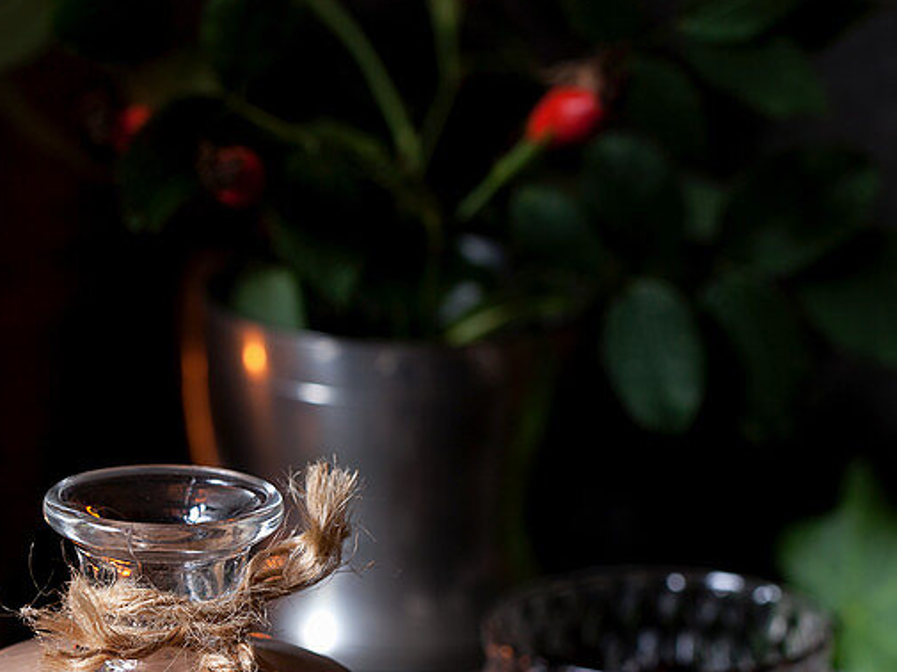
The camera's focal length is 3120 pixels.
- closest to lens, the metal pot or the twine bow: The twine bow
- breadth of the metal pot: 12.1 cm
